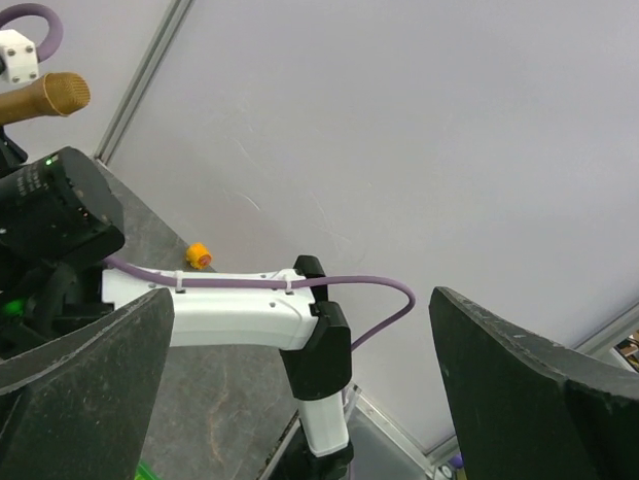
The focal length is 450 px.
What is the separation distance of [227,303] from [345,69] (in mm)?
615

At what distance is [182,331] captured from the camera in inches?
13.99

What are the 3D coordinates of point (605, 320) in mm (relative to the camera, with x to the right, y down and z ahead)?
(513, 145, 807)

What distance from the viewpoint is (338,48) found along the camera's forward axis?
833 mm

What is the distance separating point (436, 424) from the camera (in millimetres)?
960

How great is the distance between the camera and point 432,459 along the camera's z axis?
0.97m

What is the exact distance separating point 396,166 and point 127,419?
31.18 inches

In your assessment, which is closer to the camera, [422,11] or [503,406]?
[503,406]

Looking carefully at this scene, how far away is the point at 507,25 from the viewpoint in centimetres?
74.0

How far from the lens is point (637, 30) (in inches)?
27.23

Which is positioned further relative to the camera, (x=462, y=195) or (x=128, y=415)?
(x=462, y=195)

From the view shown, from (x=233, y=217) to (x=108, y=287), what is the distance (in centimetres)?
66.6

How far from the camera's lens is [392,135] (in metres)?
0.84

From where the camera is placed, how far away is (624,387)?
6.8 centimetres

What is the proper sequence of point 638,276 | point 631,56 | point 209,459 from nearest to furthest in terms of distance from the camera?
point 209,459
point 631,56
point 638,276

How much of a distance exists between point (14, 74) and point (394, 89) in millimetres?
700

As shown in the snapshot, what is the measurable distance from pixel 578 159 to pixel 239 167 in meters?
0.64

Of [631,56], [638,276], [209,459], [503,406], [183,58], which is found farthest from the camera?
[183,58]

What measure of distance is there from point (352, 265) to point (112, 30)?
0.65 metres

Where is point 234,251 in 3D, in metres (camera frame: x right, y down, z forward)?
(-0.196, 0.027, 1.009)

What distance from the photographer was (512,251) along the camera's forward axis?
826mm

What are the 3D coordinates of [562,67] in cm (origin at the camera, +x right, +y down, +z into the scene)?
(39.6, -28.2, 73.3)

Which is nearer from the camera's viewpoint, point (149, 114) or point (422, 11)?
point (422, 11)
